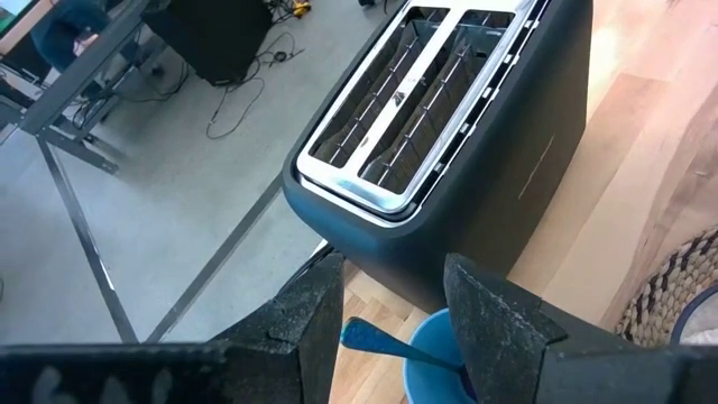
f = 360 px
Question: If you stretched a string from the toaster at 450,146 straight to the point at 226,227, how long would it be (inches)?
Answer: 69.0 in

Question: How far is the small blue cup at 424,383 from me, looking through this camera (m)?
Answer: 0.236 m

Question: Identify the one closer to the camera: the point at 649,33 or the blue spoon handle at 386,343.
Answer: the blue spoon handle at 386,343

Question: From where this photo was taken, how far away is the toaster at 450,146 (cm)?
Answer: 20.0 cm

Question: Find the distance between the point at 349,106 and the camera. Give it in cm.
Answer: 26.3 cm

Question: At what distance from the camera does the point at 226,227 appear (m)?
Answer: 1.790 m

